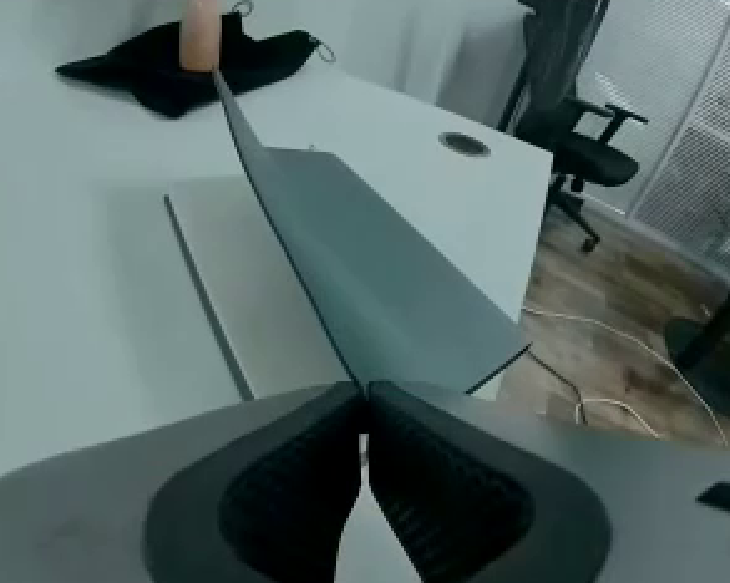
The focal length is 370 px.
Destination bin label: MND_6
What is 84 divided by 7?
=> 84 divided by 7 is 12.
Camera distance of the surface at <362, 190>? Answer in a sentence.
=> The camera depth at the surface at <362, 190> is 25.5 cm.
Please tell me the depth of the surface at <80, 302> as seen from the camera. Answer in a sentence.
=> The camera is separated from the surface at <80, 302> by 17.0 cm.
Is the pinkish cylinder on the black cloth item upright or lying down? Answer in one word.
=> Upright
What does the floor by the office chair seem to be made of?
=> The floor seems to be made of wood or a wood-look material.
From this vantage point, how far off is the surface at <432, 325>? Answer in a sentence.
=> The camera depth at the surface at <432, 325> is 18.9 cm.
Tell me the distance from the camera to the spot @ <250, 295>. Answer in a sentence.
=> The camera sees the spot @ <250, 295> at a depth of 19.7 cm.
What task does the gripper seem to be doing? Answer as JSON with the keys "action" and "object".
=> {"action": "lifting", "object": "thin grey flap or cover"}
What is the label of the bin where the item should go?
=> The destination bin label is MND_6.
